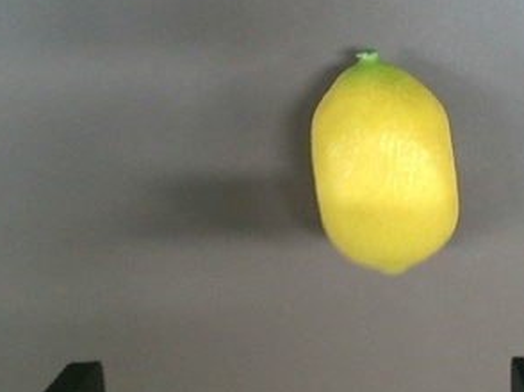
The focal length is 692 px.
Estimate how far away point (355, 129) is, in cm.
26.5
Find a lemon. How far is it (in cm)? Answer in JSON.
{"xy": [385, 164], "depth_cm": 26.2}
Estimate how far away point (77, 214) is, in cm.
33.5
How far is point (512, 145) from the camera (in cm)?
31.7
